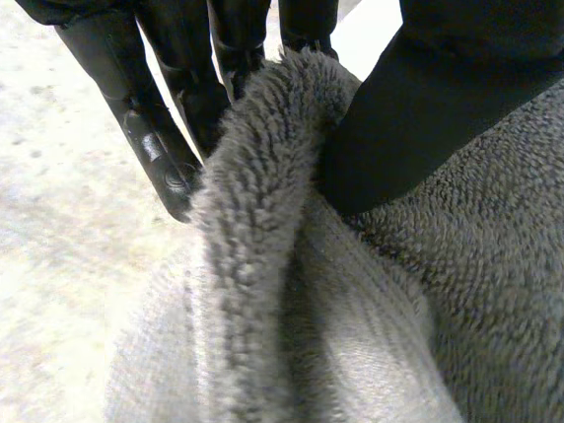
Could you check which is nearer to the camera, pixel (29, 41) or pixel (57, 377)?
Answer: pixel (57, 377)
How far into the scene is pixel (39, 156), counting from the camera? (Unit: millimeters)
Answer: 595
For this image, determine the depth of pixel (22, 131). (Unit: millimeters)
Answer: 592
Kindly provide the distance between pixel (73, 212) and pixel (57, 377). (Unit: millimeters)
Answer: 236
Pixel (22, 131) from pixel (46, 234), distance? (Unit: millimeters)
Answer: 161
